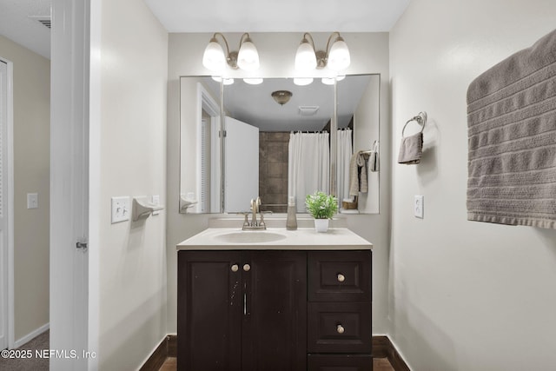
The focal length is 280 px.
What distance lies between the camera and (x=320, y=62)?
1957 mm

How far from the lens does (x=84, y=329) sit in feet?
3.85

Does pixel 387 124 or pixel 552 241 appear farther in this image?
pixel 387 124

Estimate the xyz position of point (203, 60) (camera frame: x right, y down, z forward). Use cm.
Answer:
(-49, -83, 188)

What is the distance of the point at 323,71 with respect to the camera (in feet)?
6.51

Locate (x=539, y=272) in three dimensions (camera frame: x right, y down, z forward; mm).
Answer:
(754, 251, 815)

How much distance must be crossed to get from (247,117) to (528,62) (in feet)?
5.05

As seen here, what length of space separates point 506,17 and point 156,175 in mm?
1840

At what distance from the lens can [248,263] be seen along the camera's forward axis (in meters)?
1.42

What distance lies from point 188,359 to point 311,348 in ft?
2.00

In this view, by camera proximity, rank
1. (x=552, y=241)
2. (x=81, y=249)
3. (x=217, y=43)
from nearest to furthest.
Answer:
(x=552, y=241), (x=81, y=249), (x=217, y=43)

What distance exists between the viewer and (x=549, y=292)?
786 mm

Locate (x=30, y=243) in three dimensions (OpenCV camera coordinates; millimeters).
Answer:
(-1848, 435, 2109)

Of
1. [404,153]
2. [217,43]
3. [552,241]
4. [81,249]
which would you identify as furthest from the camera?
[217,43]

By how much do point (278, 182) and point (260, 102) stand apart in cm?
58

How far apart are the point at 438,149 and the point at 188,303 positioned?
56.2 inches

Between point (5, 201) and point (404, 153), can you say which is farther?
point (5, 201)

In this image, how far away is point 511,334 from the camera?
2.98ft

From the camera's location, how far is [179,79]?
1984 millimetres

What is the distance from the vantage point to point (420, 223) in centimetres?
152

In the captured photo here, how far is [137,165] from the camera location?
5.16 feet

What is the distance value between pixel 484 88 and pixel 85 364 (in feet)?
5.94

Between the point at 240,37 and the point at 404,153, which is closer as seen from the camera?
the point at 404,153
